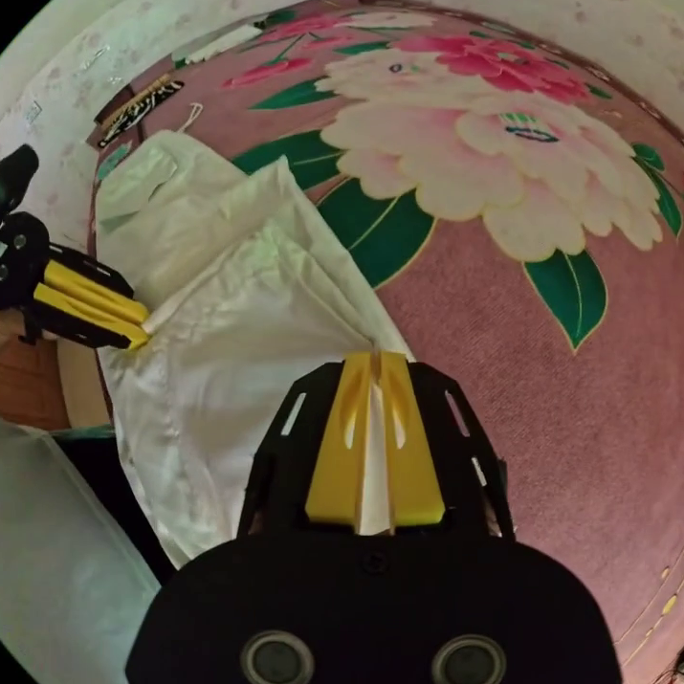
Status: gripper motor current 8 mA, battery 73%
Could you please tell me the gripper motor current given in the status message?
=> 8 mA
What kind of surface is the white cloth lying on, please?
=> A pink, floral-patterned cover
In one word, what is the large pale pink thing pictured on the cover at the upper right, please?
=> Flower
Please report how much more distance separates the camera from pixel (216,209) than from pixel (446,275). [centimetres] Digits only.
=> 6
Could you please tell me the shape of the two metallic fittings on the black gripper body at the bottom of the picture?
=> Round, like circles
